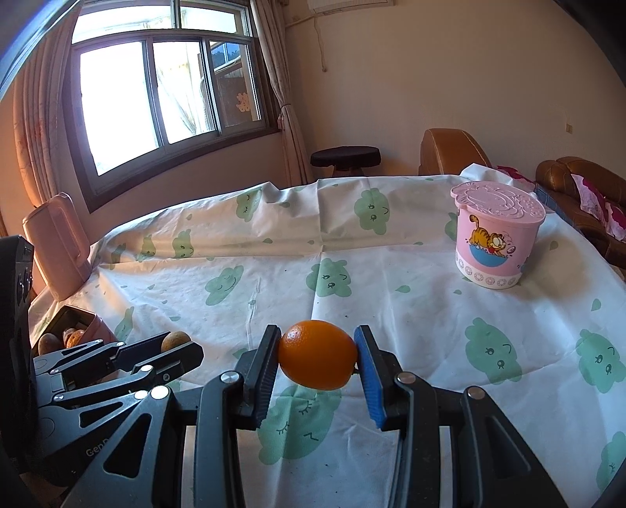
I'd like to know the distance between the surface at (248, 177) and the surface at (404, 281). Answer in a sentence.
It's about 184 centimeters.
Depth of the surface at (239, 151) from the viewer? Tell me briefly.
About 163 centimeters.
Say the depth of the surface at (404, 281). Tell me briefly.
Depth: 22 centimeters.
